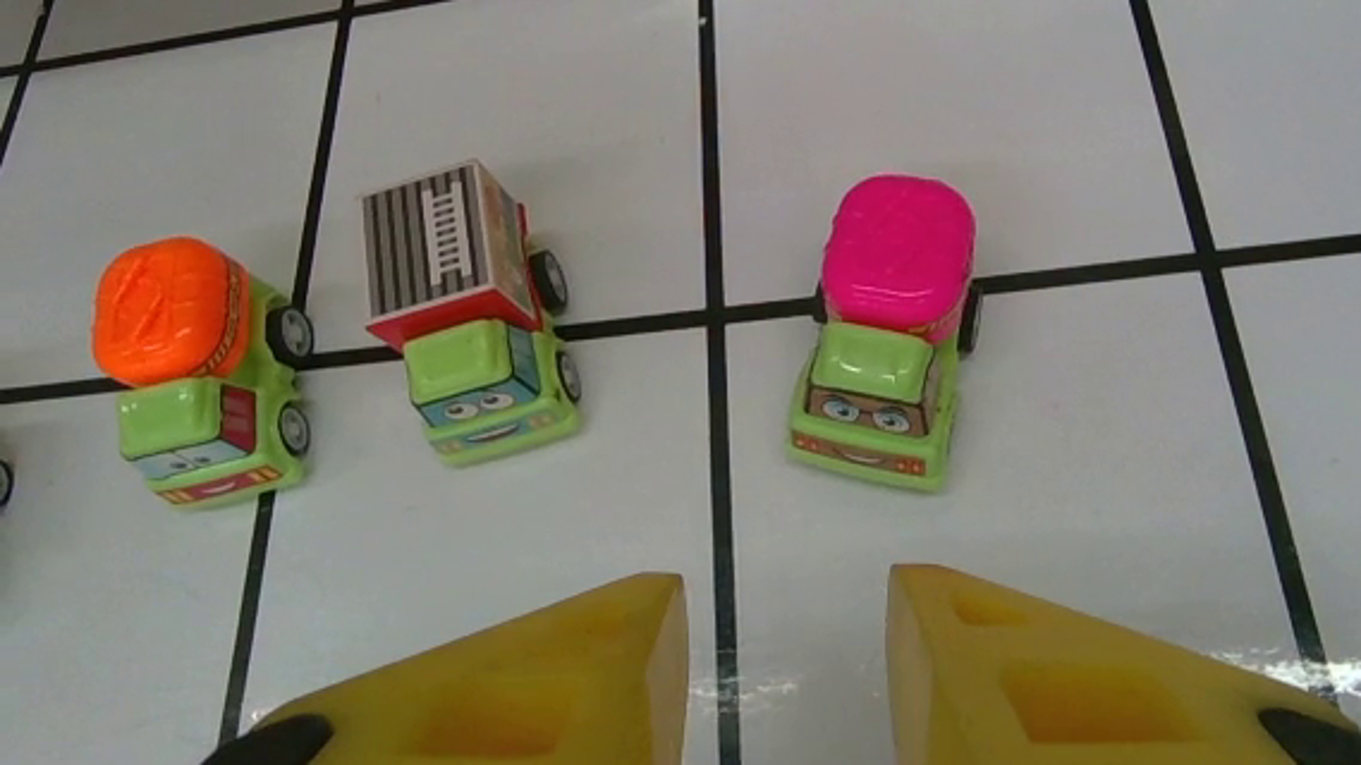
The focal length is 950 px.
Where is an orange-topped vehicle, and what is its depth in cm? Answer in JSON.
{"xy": [204, 340], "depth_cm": 18.3}
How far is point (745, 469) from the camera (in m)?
0.186
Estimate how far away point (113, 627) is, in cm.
19.6
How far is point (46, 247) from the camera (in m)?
0.241
